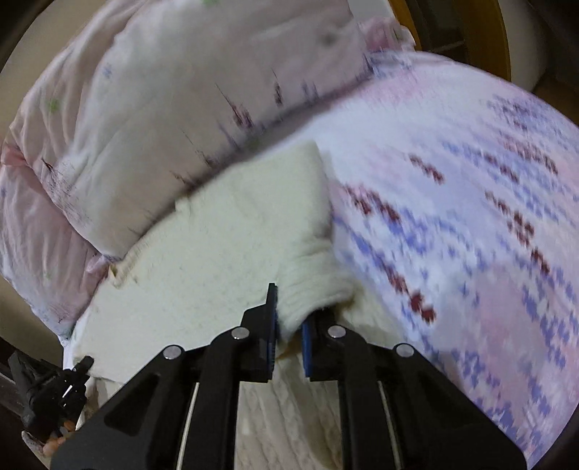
Is the patterned bedsheet near (470,180) nearer to the point the photo was taken from than point (296,54)? yes
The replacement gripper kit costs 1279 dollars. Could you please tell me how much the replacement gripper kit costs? The replacement gripper kit costs 1279 dollars.
how far away is point (331,178) from the camera in this shot
[centimetres] Number only. 17.3
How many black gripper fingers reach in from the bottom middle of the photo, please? Two
Need depth of point (463,293) from the camera. [centimetres] Number only. 8.5
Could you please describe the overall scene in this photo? A pale, cream-white piece of cloth lies folded on a surface covered with a white sheet that has a small blue and dark red floral pattern. Behind it is a puffy, pillow-like shape in a similar print. Black gripper fingers reach in from the bottom, and a black mechanical-looking object is at the lower left.
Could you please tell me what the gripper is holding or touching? A pale, cream-white cloth
